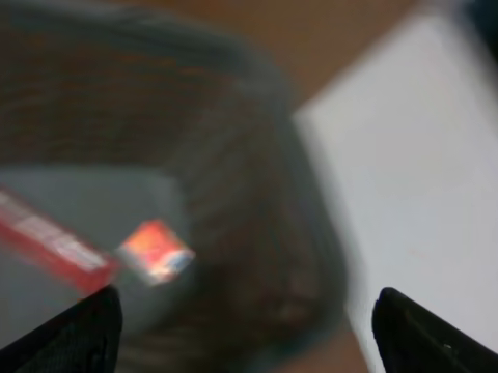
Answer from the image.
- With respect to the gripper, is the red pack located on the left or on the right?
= left
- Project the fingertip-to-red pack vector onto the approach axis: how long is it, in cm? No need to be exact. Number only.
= 25
